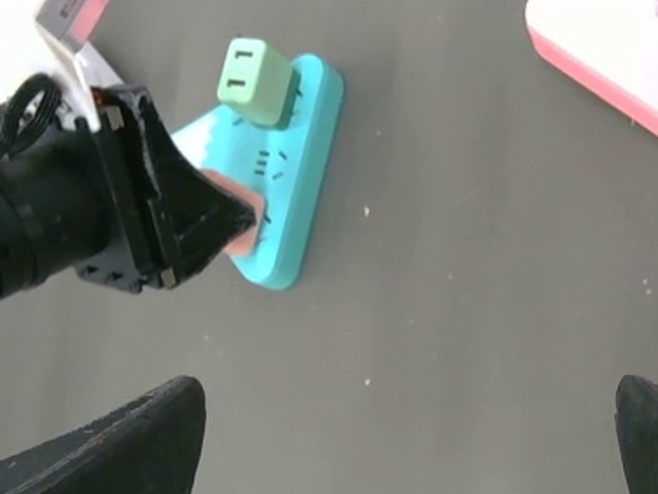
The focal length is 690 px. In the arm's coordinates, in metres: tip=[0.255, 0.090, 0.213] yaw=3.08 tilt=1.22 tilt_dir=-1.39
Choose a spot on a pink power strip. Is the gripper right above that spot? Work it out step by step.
Pink power strip: pixel (599, 20)
Spot straight below the gripper: (649, 443)
Offset right in the image ≈ 0.006 m (measured in the arm's xy plane; from this camera angle, the point appears left of the landing spot)
Offset up in the image ≈ 0.192 m
Image right, in the arm's axes = (cos(yaw), sin(yaw)) = (cos(3.08), sin(3.08)) = (-0.998, 0.062)
Image up, in the arm's axes = (-sin(yaw), cos(yaw)) = (-0.062, -0.998)
Move = offset right * image right + offset up * image up = 0.006 * (-0.998, 0.062) + 0.192 * (-0.062, -0.998) = (-0.018, -0.191) m
Target = tip + move = (0.255, 0.090) + (-0.018, -0.191) = (0.237, -0.101) m
Length of the move = sqrt((-0.018)^2 + (-0.191)^2) = 0.192 m
Lined up (within 0.02 m)? 0.192 >= 0.02, so no
